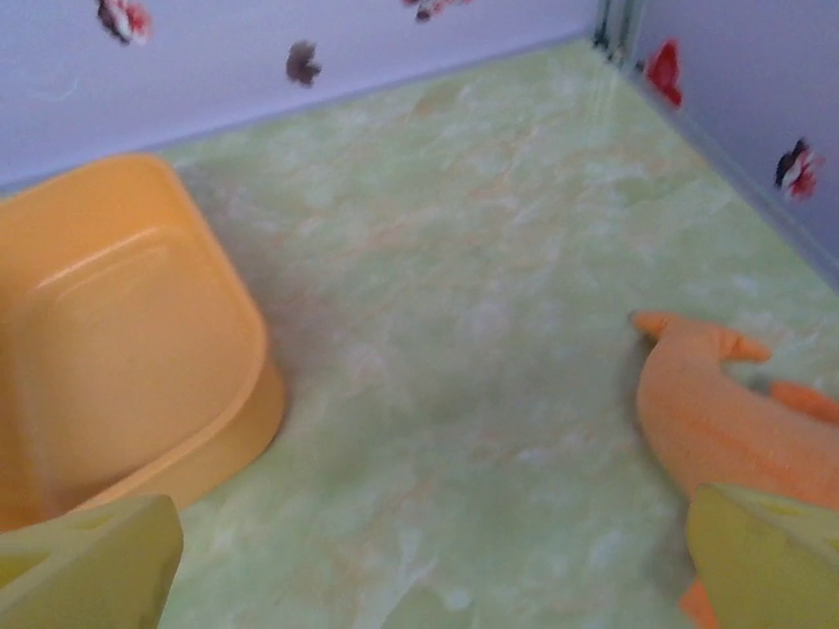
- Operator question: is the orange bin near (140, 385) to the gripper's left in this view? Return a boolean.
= True
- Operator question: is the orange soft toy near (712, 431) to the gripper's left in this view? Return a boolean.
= False
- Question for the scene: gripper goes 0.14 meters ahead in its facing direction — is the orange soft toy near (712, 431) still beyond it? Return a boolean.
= False
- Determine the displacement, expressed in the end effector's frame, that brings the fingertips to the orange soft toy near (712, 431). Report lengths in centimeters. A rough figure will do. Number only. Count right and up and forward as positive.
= [12, -6, 10]
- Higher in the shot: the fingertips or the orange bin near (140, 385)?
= The orange bin near (140, 385)
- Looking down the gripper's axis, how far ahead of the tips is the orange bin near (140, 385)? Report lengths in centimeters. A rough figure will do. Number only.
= 19
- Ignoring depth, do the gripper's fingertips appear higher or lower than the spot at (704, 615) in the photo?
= Higher
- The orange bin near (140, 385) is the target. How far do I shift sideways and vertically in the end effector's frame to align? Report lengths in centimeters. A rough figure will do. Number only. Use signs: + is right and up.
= [-17, -10]
